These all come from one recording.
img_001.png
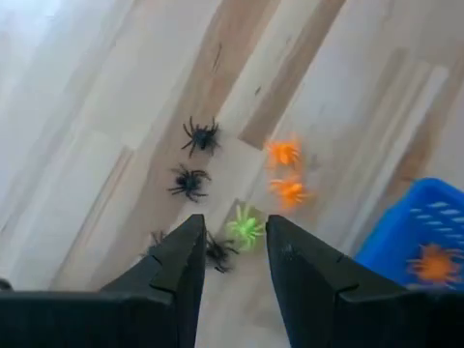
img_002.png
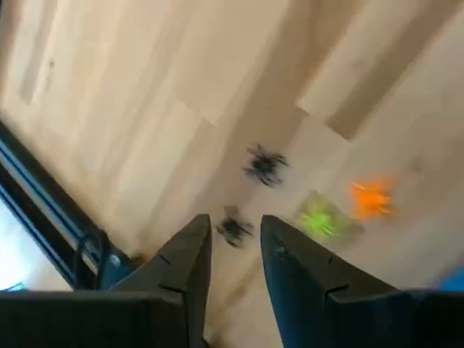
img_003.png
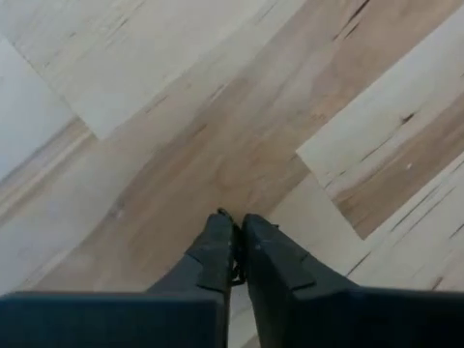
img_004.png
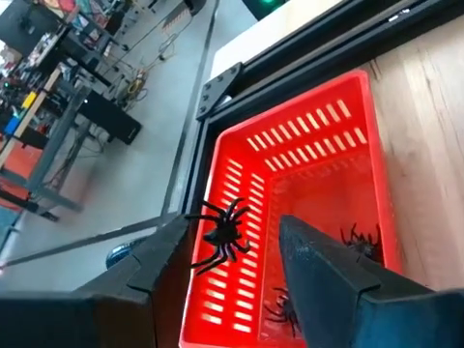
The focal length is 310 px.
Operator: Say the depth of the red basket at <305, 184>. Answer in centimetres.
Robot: Around 23.9 cm.
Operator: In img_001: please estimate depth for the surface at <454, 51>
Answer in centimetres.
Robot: Looks like 23.1 cm.
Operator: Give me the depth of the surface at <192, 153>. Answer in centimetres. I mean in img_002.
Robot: It's about 26.2 cm away.
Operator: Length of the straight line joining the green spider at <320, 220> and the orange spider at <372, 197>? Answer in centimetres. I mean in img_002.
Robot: 3.7 cm or so.
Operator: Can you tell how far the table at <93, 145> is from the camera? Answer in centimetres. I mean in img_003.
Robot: The table at <93, 145> sits about 8.3 cm away.
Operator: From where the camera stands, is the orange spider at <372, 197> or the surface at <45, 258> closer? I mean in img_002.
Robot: Closer: the orange spider at <372, 197>
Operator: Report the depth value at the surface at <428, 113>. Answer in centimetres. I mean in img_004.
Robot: Somewhere near 20.6 cm.
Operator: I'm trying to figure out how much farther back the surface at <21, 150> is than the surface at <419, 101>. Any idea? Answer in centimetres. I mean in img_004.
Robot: Roughly 264.4 cm.
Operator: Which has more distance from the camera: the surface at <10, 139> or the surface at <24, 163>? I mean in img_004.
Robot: The farther one is the surface at <24, 163>.
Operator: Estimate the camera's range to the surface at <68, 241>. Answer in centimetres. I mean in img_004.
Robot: 276.5 cm from the camera.
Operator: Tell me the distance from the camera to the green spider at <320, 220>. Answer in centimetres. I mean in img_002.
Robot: Depth: 22.3 cm.
